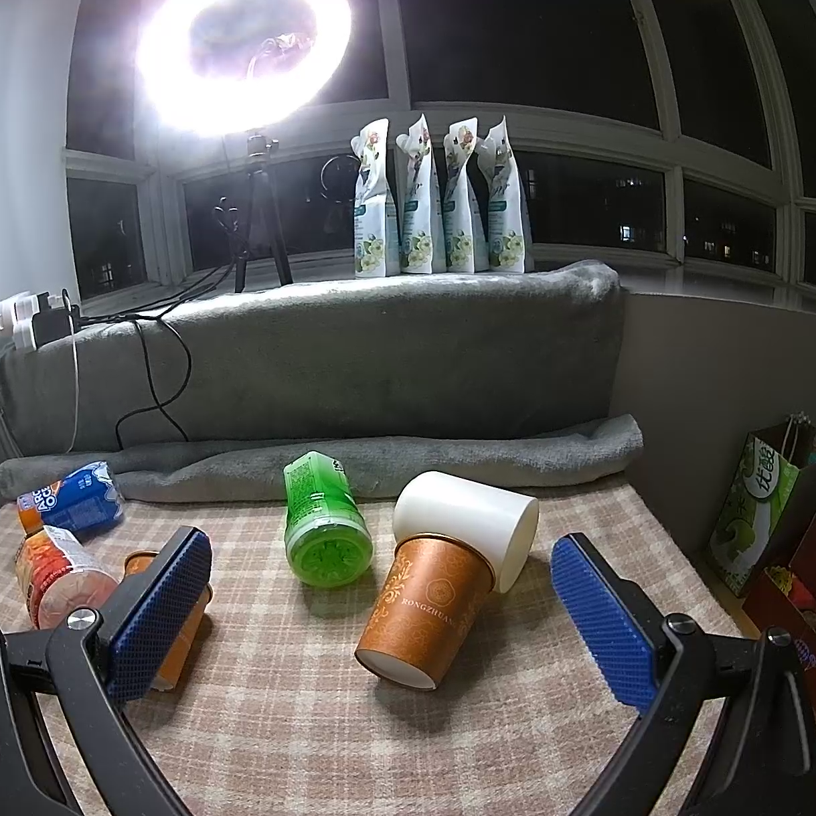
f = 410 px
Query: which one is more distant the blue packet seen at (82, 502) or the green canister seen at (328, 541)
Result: Looks like the blue packet.
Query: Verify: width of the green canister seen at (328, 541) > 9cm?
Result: No
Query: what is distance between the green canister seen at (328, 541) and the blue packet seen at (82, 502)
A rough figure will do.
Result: I'd say 28cm.
